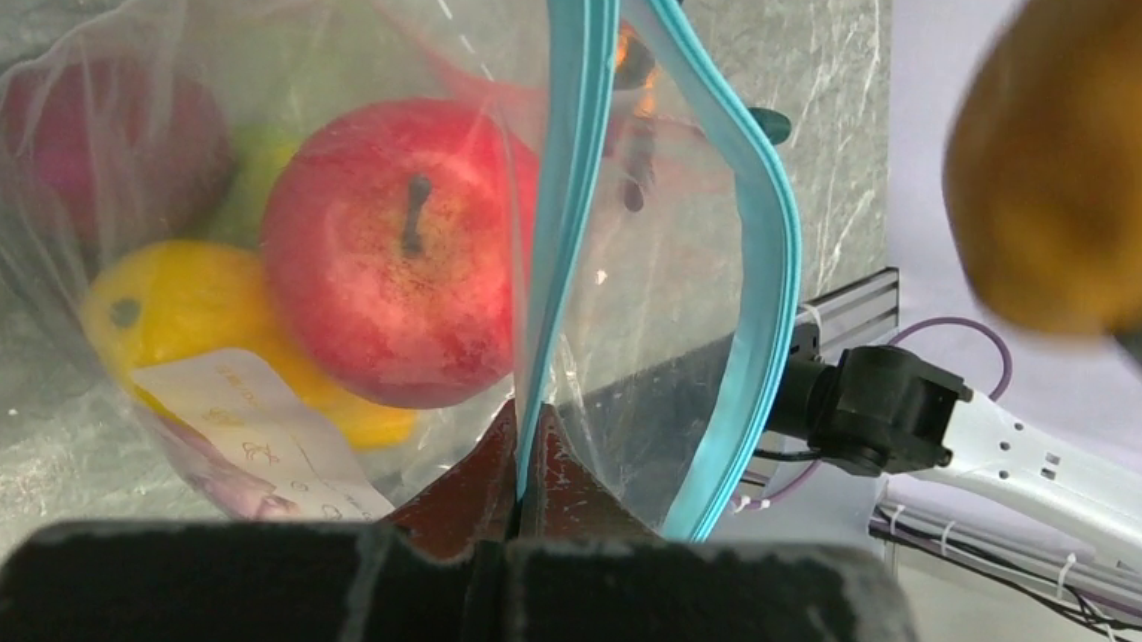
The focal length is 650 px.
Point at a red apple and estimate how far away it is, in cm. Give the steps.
Location: (104, 134)
Edge pixels: (94, 60), (116, 242)
Size in the image = √((116 − 94)² + (242 − 60)²) = 183 px
True size ≈ 6.6 cm
Depth = focal length × true size / size in the image = 650 × 6.6 / 183 = 23.4 cm
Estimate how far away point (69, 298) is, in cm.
23.4
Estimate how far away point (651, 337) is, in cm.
45.2
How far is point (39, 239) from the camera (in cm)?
22.6
